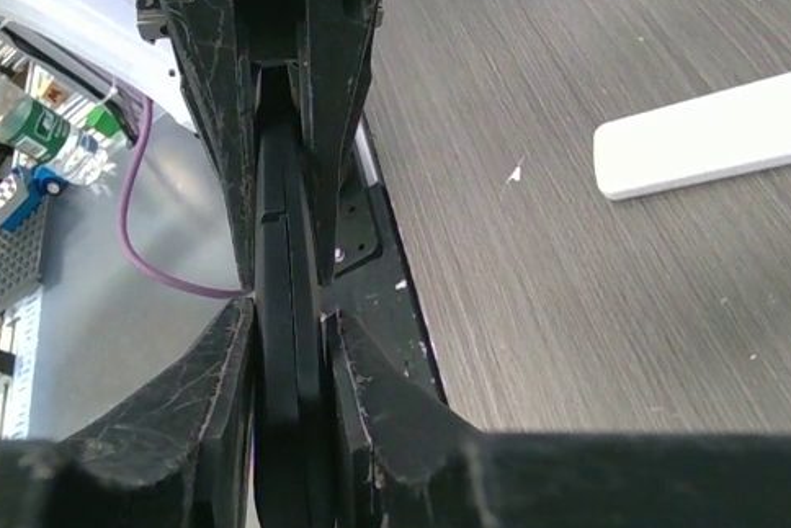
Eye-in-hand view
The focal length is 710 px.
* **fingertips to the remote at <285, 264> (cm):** 1.5
